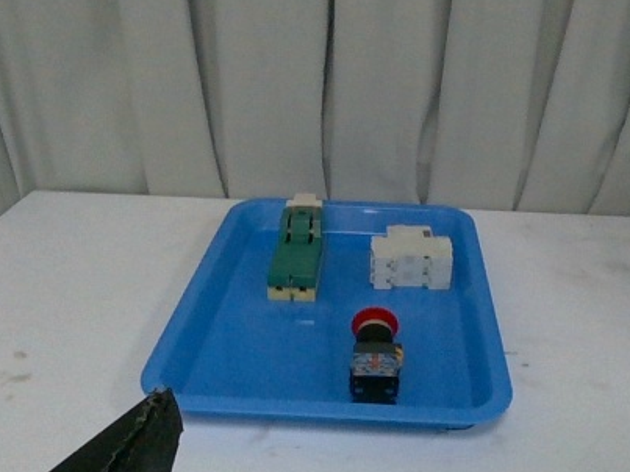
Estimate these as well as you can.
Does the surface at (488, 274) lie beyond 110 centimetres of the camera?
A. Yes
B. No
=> B
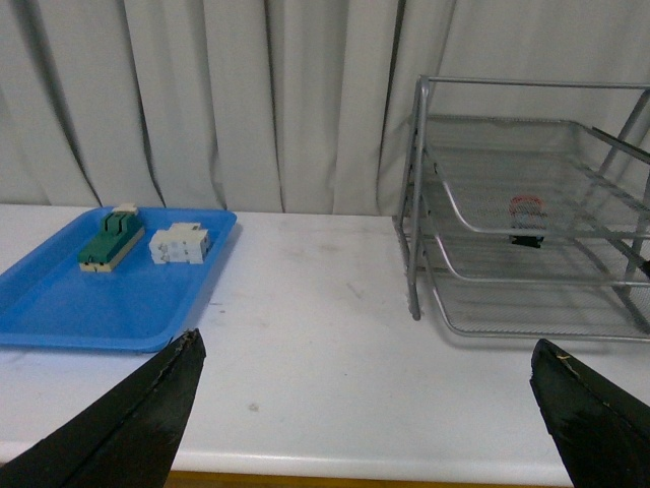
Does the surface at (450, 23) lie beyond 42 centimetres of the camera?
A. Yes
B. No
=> A
